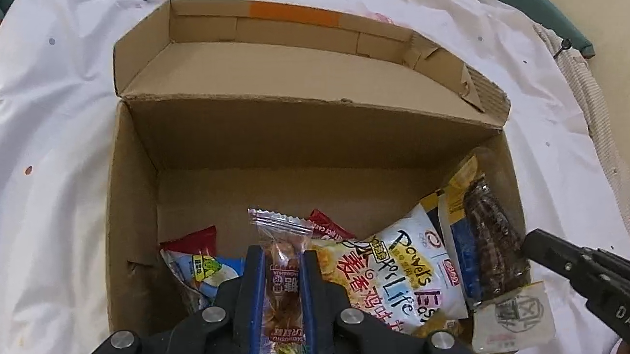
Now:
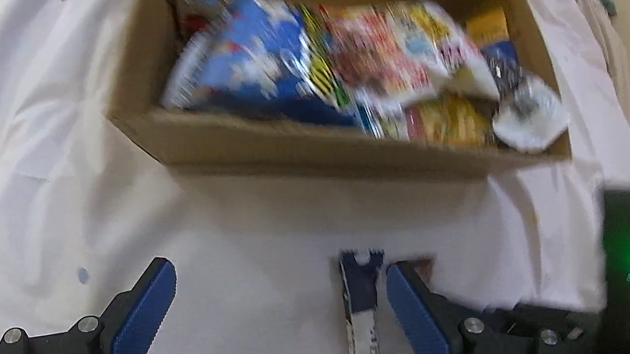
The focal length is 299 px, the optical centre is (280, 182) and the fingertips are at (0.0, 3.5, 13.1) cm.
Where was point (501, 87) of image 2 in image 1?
[477, 298]
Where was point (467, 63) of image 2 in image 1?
[441, 307]
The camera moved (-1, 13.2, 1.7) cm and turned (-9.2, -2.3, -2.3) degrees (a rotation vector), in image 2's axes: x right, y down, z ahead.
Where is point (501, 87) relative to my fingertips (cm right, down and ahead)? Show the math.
Match in image 1: (477, 298)
Lens distortion: too large to triangulate
Depth ≈ 16.5 cm
Right of the camera ≈ 16.1 cm
Down from the camera ≈ -6.9 cm
Offset = (right, down, depth) − fingertips = (16.1, -6.9, 16.5) − (0.0, 3.5, 13.1) = (16.1, -10.4, 3.4) cm
Between the fingers? no
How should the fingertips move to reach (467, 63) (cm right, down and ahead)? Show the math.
Match in image 1: (441, 307)
Lens distortion: too large to triangulate
Depth ≈ 14.9 cm
Right of the camera ≈ 11.7 cm
Down from the camera ≈ -7.4 cm
Offset = (right, down, depth) − fingertips = (11.7, -7.4, 14.9) − (0.0, 3.5, 13.1) = (11.7, -10.9, 1.8) cm
Between the fingers? no
